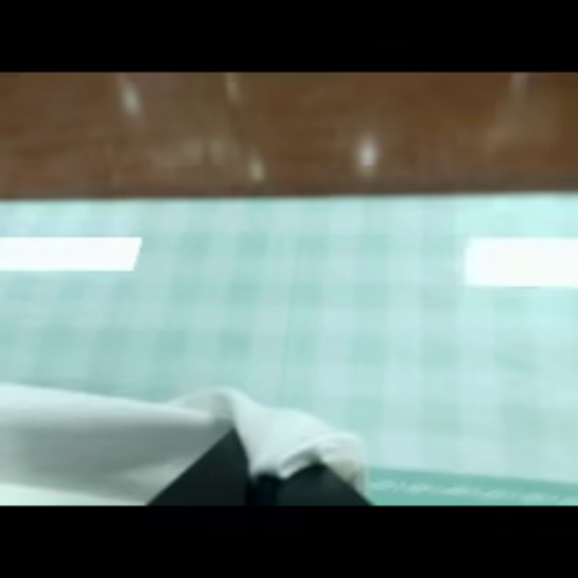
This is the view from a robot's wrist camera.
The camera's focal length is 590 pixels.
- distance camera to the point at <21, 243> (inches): 33
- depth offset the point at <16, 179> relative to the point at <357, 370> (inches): 10
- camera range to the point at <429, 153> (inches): 31
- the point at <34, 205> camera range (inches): 35
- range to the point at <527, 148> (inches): 30
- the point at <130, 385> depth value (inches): 28
